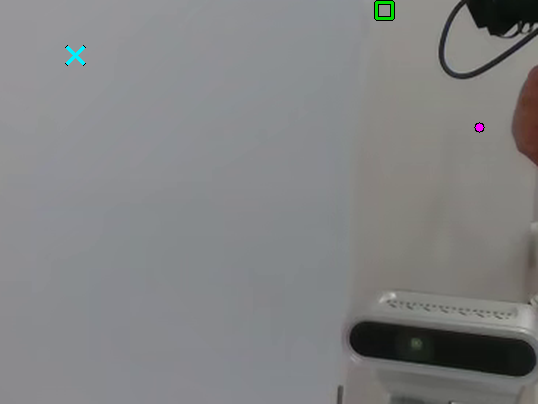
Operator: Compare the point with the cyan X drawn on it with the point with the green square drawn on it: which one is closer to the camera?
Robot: point with the cyan X drawn on it
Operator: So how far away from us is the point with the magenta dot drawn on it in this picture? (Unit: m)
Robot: 1.709
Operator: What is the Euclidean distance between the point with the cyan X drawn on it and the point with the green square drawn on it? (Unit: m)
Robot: 1.025
